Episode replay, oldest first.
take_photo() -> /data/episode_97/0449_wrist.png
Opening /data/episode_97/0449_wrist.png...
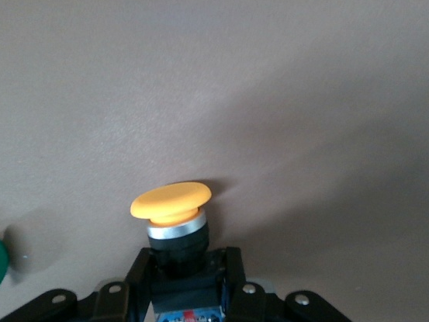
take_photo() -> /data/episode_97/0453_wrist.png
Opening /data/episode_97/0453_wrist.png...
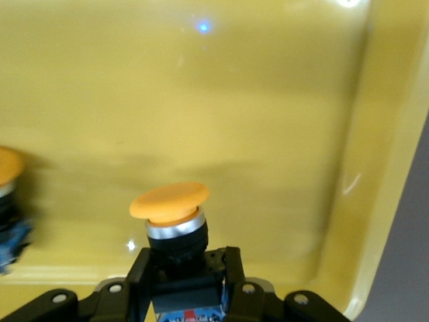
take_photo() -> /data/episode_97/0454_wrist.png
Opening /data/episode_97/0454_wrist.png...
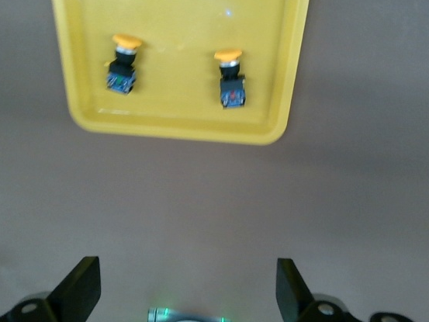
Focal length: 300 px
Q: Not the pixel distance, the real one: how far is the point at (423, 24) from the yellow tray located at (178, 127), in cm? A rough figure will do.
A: 37 cm
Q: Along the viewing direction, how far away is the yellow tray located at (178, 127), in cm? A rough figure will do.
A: 47 cm
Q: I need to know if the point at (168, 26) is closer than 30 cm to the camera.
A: no
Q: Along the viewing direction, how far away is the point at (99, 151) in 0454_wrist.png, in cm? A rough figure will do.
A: 52 cm
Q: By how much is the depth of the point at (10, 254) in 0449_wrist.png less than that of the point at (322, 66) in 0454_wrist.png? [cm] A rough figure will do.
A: 25 cm
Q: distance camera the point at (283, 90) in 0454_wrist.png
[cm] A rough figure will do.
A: 43 cm
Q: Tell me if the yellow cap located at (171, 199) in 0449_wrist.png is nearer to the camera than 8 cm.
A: no
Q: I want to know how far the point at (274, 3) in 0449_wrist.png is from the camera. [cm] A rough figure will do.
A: 14 cm
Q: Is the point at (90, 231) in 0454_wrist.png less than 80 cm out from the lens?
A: yes
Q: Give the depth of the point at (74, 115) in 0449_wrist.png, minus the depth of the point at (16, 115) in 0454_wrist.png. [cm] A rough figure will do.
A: -33 cm
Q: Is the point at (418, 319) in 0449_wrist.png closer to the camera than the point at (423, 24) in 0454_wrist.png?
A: yes
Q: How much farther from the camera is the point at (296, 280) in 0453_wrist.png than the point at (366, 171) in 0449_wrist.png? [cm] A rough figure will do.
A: 10 cm
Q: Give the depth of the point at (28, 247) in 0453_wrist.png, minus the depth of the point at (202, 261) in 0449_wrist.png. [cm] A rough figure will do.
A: 8 cm
